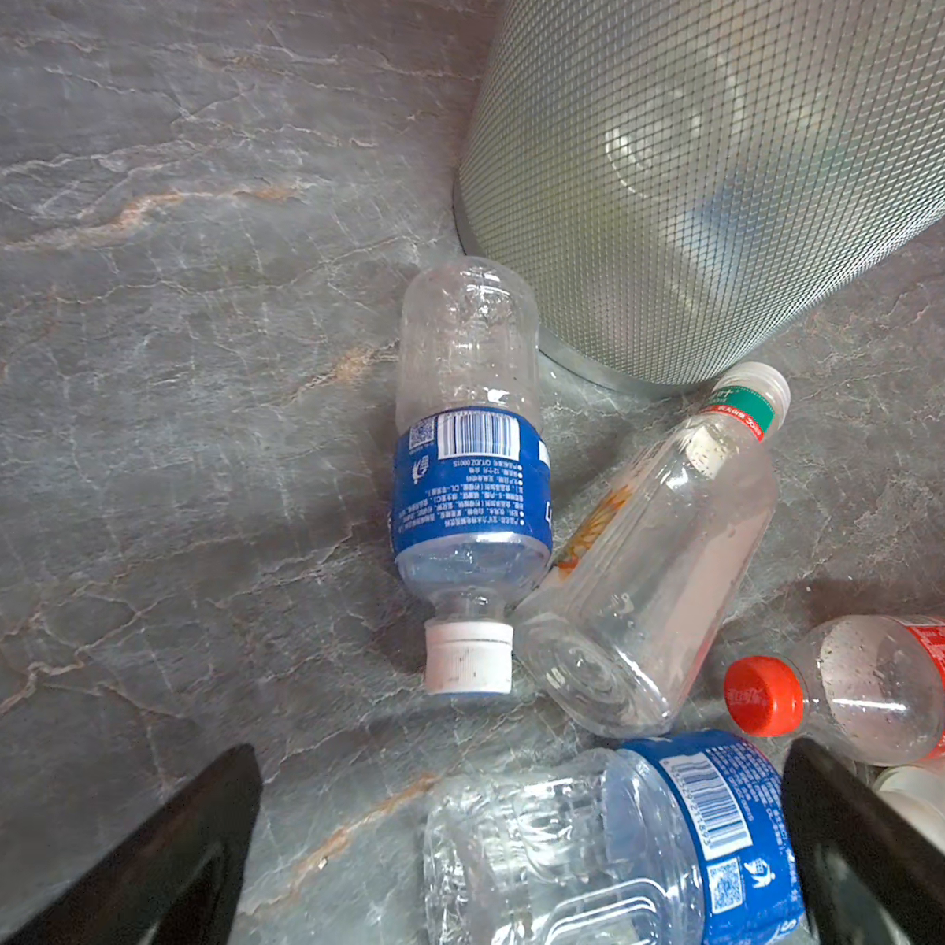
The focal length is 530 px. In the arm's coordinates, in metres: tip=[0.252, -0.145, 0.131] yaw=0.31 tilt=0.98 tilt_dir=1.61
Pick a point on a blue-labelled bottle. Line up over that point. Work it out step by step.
Blue-labelled bottle: pixel (670, 835)
Where the gripper would land: (393, 764)
Error right in the image ≈ 0.078 m
Error up in the image ≈ -0.019 m
Image right, in the arm's axes = (cos(yaw), sin(yaw)) = (cos(0.31), sin(0.31)) = (0.952, 0.305)
Image up, in the arm's axes = (-sin(yaw), cos(yaw)) = (-0.305, 0.952)
Move = error right × image right + error up × image up = 0.078 × (0.952, 0.305) + (-0.019) × (-0.305, 0.952) = (0.080, 0.006) m
Target = tip + move = (0.252, -0.145) + (0.080, 0.006) = (0.332, -0.139) m
Distance to move = √(0.080² + 0.006²) = 0.080 m
Lined up before moving (within 0.02 m)? 0.080 ≥ 0.02, so no
